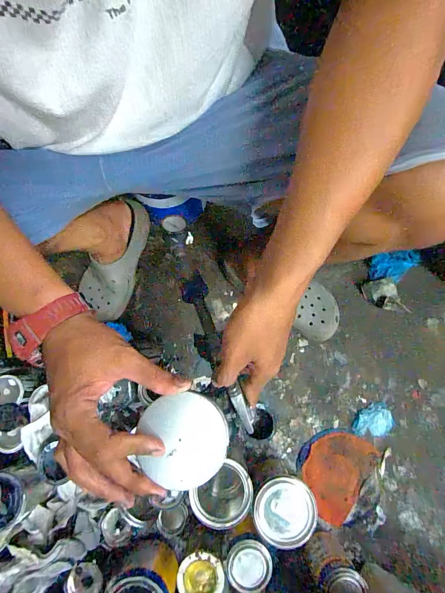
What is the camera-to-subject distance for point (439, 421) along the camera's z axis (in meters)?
0.648

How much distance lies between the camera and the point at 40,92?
0.238m

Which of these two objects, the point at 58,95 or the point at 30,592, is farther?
the point at 30,592

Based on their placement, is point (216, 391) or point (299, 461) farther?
point (299, 461)

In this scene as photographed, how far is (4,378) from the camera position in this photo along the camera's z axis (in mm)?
633

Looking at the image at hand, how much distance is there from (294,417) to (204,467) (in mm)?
453

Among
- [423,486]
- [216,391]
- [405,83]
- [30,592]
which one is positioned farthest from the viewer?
[423,486]

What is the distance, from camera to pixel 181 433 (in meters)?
0.267

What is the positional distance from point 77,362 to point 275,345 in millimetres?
175

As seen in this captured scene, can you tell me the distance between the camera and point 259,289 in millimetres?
279

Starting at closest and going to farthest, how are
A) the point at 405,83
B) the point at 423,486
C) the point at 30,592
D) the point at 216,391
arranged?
the point at 405,83 → the point at 216,391 → the point at 30,592 → the point at 423,486

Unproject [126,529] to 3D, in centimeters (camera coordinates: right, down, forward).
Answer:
(-17.3, 42.3, 56.6)

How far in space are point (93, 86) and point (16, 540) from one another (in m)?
0.719

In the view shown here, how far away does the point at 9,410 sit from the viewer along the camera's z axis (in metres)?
0.616

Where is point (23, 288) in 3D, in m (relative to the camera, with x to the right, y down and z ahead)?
(-0.181, -0.008, 0.285)

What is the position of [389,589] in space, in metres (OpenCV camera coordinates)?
(0.305, 0.533, 0.569)

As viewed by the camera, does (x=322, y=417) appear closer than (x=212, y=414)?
No

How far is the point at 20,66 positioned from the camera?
22.4 cm

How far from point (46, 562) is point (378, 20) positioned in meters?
0.809

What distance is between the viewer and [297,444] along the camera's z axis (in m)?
0.652

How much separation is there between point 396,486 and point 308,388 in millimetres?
249

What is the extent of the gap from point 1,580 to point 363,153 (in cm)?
81.4

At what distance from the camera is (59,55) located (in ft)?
0.731
